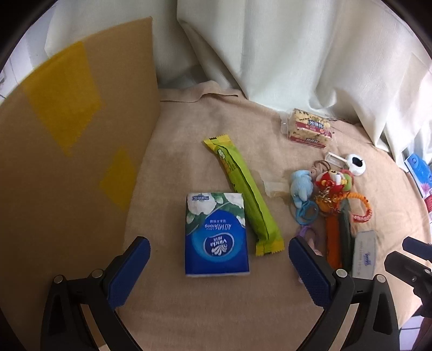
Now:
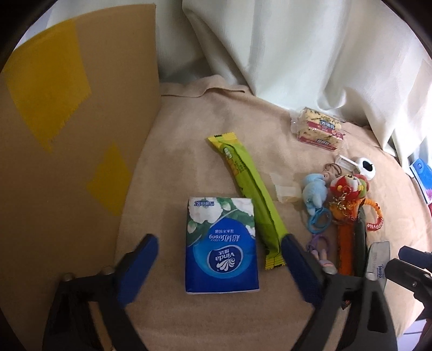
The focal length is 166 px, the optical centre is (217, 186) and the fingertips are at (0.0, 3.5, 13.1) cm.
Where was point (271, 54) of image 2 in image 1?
[262, 58]
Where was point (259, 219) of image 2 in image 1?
[248, 211]
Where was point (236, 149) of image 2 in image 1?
[229, 150]
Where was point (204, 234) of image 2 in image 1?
[200, 224]
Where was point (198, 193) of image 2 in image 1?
[196, 189]
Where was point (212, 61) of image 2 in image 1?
[207, 68]
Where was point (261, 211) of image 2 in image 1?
[251, 204]
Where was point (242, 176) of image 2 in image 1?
[233, 174]
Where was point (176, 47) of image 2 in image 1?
[172, 55]
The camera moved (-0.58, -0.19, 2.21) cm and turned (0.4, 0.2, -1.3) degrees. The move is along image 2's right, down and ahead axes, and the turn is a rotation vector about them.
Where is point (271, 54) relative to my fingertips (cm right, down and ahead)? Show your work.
Same point in image 1: (262, 58)
Lens distortion: too large to triangulate
Estimated depth ≈ 18.9 cm
Right of the camera ≈ 8.4 cm
Down from the camera ≈ -20.7 cm
Offset = (right, down, depth) − fingertips = (8.4, -20.7, 18.9) − (0.0, 3.5, 13.1) = (8.4, -24.2, 5.8) cm
Between the fingers? no
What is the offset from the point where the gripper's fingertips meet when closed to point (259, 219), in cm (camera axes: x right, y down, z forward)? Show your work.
Same point in image 1: (248, 211)
Lens distortion: small
Without the rotation = (248, 211) rotated by (-0.4, -0.2, 1.3) degrees = (247, 213)
Disparity in x = 247 − 259 = -12 px
Pixels from centre = 247 − 217 = 30 px
Depth = (focal length × move right − pixels from centre × move ahead) ÷ disparity = (166 × (-0.58) − 30 × 2.21) ÷ (-12) = (-96.28 − 66.3) ÷ (-12) = -162.58 ÷ (-12) = 13.5 cm
Right of the camera = (x − centre x) × depth ÷ focal length = (259 − 217) × 13.5 ÷ 166 = 3.4 cm
Down from the camera = (y − centre y) × depth ÷ focal length = (219 − 186) × 13.5 ÷ 166 = 2.7 cm
Offset = (right, down, depth) − fingertips = (3.4, 2.7, 13.5) − (0.0, 3.5, 13.1) = (3.4, -0.8, 0.4) cm
Between the fingers? maybe
